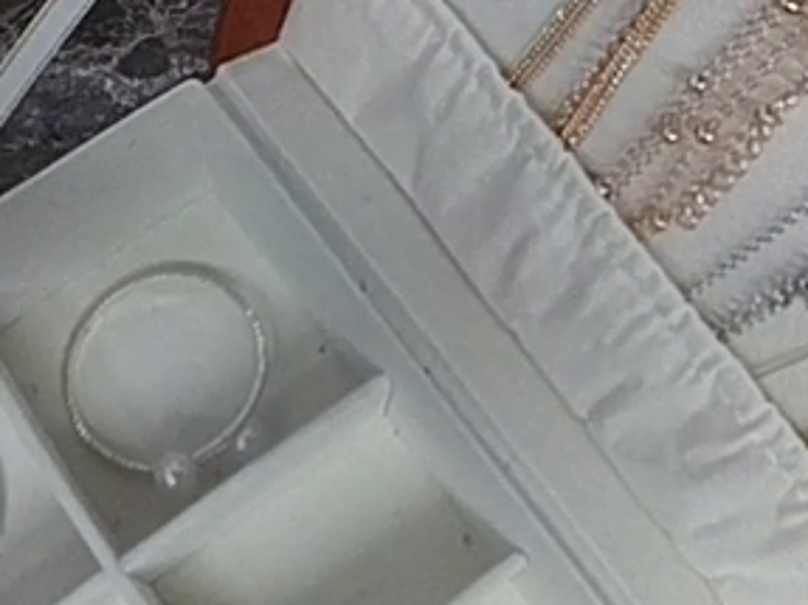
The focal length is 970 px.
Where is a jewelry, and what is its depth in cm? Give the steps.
Pixel: (164, 372)
Endpoints: (97, 452), (232, 293)
Span in the image = √((232 − 97)² + (452 − 293)²) = 209 px
True span ≈ 5.8 cm
Distance from the camera = focal length × true span ÷ span in the image = 970 × 5.8 ÷ 209 = 26.9 cm
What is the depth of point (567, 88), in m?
0.168
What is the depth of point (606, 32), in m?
0.154
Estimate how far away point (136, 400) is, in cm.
25.6
